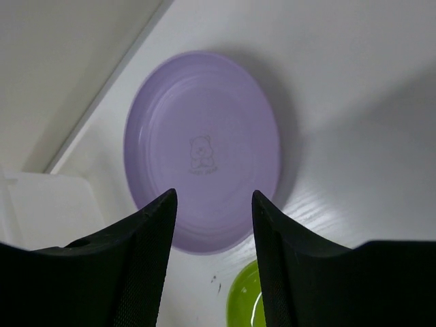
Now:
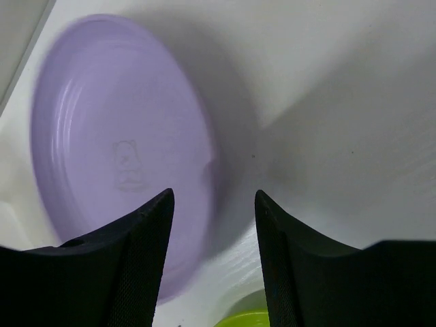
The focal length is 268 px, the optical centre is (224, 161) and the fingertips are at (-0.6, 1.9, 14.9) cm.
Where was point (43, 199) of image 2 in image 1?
[128, 173]
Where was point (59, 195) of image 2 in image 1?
[139, 173]
